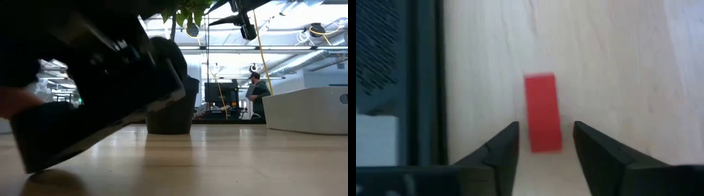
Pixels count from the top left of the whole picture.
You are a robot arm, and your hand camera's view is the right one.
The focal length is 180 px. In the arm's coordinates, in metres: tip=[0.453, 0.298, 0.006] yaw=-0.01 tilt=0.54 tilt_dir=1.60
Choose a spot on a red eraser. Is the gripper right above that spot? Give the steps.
Red eraser: pixel (544, 112)
Spot straight below the gripper: (547, 130)
Error right in the image ≈ -0.002 m
Error up in the image ≈ 0.012 m
Image right, in the arm's axes = (cos(yaw), sin(yaw)) = (cos(-0.01), sin(-0.01)) = (1.000, -0.010)
Image up, in the arm's axes = (-sin(yaw), cos(yaw)) = (0.010, 1.000)
Move = error right × image right + error up × image up = -0.002 × (1.000, -0.010) + 0.012 × (0.010, 1.000) = (-0.002, 0.012) m
New position = tip + move = (0.453, 0.298) + (-0.002, 0.012) = (0.451, 0.310) m
Distance to move = √((-0.002)² + 0.012²) = 0.012 m
Lined up (within 0.02 m)? 0.012 < 0.02, so yes
